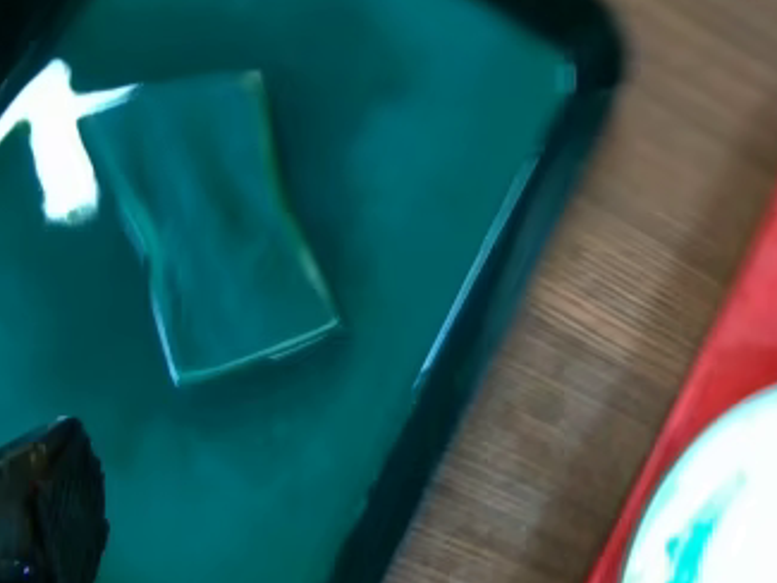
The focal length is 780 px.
If the green sponge at 221,228 slid straight away from the gripper, which way would it move across this image, right or left? Format: JSON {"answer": "left"}
Suppose the picture were reflected as in a mirror. Where would the green sponge at 221,228 sit relative to the gripper, right or left? Format: JSON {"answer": "right"}
